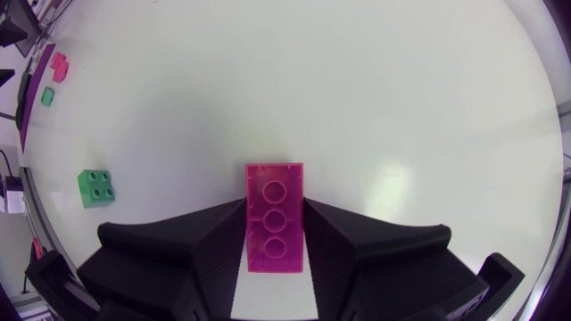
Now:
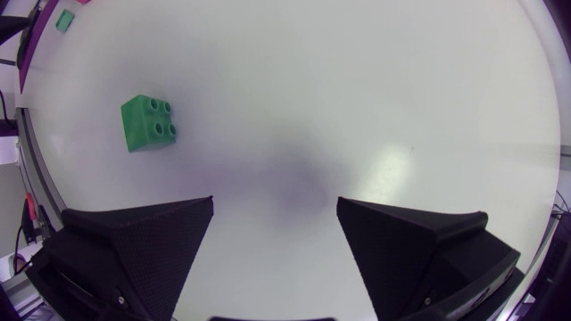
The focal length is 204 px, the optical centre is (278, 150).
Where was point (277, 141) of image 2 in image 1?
[166, 196]
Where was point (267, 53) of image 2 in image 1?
[155, 126]
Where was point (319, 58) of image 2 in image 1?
[188, 121]
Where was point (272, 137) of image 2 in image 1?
[163, 194]
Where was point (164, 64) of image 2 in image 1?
[103, 142]
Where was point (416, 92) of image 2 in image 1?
[288, 125]
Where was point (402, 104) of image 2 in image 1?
[270, 144]
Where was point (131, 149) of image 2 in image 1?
[85, 206]
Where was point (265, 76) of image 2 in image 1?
[154, 145]
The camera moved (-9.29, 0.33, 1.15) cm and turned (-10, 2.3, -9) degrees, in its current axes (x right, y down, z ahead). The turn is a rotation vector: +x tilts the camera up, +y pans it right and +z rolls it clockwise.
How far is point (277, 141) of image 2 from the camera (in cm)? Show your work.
In image 1: (166, 196)
Lens distortion: too large to triangulate
Estimated depth ≈ 12.5 cm
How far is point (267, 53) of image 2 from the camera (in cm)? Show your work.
In image 1: (155, 126)
Lens distortion: too large to triangulate
Estimated depth ≈ 12.2 cm
